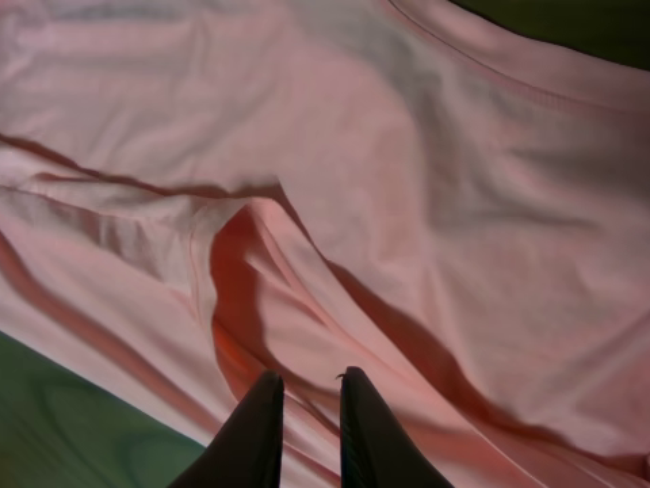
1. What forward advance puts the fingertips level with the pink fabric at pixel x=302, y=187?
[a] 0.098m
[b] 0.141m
[b] 0.141m
